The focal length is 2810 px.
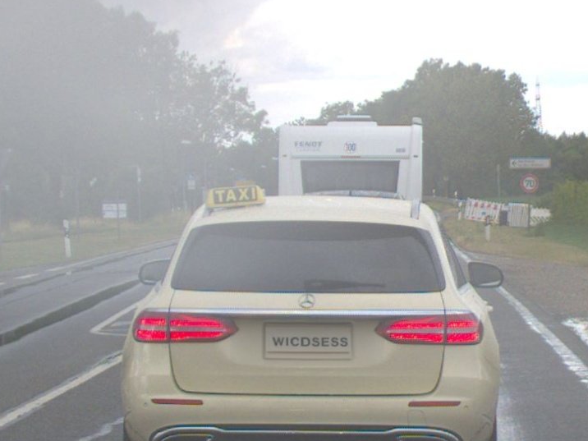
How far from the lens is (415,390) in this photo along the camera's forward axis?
41.8 feet

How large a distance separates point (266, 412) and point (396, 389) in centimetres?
60

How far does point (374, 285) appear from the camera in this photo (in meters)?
12.8

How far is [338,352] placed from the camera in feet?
42.0

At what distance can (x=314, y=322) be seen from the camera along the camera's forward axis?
1247 cm

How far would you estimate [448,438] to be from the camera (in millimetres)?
12691

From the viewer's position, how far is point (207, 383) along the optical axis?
502 inches

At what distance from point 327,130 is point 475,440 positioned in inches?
1238

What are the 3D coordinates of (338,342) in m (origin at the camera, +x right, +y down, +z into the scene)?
(0.20, 0.55, 12.82)

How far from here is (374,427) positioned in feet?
41.4

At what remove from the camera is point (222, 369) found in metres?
12.7

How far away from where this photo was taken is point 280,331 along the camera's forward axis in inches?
502

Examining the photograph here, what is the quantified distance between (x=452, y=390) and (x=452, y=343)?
0.21 m

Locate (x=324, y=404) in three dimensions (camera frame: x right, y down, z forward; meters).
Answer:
(0.14, 0.82, 12.67)

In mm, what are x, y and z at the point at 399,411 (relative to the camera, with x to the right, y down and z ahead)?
(474, 856, 12632)
